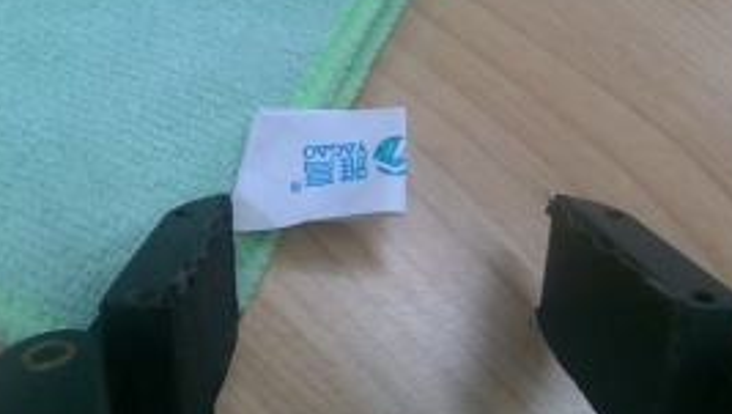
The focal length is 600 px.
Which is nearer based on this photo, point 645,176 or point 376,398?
point 376,398

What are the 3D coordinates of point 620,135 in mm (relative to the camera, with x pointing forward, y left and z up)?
(130, -55, 15)

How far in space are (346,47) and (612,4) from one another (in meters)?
0.07

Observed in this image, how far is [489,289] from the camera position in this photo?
0.12m

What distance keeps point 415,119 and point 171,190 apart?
0.05 metres

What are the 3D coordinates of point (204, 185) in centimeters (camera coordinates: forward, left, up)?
(10.3, 2.8, 0.4)

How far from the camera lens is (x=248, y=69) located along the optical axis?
0.12 meters

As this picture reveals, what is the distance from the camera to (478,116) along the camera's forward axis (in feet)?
0.42

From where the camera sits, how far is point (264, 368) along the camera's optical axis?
0.348 ft

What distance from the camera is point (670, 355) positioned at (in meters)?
0.07

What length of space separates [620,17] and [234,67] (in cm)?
9.1

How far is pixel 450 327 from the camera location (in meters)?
0.11

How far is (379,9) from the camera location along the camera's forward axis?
0.14 m

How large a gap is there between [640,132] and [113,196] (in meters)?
0.11

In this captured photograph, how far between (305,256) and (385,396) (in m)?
0.03

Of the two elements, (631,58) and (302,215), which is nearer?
(302,215)

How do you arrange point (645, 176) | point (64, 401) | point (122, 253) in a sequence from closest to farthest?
point (64, 401) → point (122, 253) → point (645, 176)

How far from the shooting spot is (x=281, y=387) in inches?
4.14

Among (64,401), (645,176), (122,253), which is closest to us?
(64,401)

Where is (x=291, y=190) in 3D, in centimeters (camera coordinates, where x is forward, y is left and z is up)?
(9.4, 1.2, 0.3)

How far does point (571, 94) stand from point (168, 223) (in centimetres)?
9.2

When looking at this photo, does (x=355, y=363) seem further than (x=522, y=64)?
No

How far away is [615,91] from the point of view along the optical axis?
13.4 centimetres
